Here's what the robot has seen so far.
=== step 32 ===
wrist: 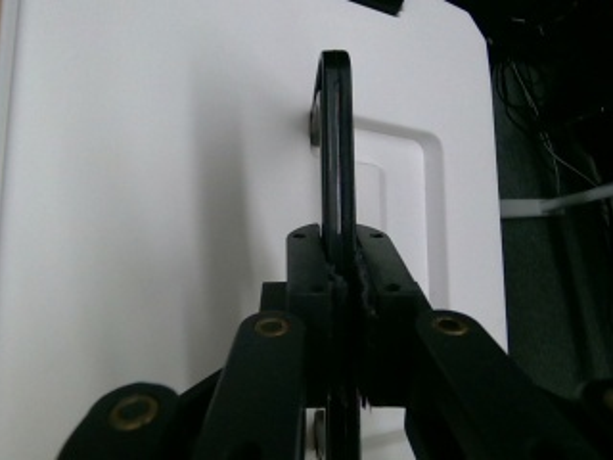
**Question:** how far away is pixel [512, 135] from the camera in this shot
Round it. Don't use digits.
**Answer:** one hundred fifty-eight centimetres

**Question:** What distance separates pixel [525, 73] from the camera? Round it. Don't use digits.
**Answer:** one hundred sixty-eight centimetres

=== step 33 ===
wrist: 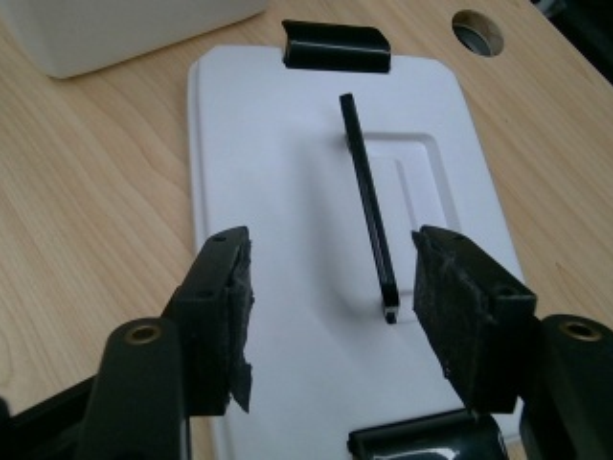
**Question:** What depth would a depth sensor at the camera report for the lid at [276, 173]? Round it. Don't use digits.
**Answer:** twenty-two centimetres

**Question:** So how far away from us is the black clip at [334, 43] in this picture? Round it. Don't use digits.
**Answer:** twenty-six centimetres

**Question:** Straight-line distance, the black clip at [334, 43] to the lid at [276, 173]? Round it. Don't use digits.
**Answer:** ten centimetres

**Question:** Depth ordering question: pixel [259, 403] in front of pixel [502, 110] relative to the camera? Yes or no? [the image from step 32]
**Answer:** yes

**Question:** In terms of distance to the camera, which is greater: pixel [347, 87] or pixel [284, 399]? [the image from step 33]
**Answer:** pixel [347, 87]

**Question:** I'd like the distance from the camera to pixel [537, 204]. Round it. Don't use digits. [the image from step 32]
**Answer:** one hundred fifty-four centimetres

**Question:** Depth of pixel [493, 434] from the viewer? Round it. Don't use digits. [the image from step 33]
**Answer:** nineteen centimetres

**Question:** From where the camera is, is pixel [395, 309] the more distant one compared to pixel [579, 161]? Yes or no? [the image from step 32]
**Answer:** no

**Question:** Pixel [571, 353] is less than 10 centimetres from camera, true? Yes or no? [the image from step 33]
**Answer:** yes

